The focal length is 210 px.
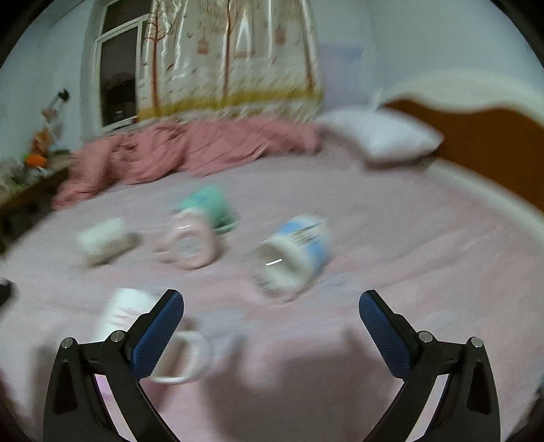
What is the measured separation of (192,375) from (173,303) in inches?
4.52

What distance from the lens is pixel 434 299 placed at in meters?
0.192

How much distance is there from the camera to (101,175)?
807 millimetres

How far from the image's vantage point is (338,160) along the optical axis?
37.14 inches

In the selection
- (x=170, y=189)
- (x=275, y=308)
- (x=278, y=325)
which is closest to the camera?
(x=278, y=325)

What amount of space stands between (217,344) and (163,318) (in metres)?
0.130

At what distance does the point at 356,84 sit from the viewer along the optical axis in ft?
3.732

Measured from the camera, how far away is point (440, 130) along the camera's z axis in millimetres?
662

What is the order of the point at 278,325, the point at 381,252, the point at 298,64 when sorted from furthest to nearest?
the point at 298,64 → the point at 381,252 → the point at 278,325

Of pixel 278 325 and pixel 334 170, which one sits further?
pixel 334 170

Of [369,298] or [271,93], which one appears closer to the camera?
[369,298]

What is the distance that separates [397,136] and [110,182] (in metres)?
1.412

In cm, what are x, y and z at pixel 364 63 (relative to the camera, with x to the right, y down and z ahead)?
(64.0, -111.2, 106.9)

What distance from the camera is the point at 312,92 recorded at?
1.090 meters

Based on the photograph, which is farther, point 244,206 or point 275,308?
point 244,206

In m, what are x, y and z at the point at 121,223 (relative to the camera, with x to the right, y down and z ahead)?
(-0.302, 0.002, 0.347)

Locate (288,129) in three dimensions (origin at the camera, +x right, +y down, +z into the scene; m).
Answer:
(0.089, -0.492, 1.065)

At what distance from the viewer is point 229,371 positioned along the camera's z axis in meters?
0.151

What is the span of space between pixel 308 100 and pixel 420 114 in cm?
65.2

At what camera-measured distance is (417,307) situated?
18.9cm

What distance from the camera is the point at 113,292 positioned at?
0.808 feet

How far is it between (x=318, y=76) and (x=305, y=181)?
2.881 feet

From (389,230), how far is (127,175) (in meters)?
1.148
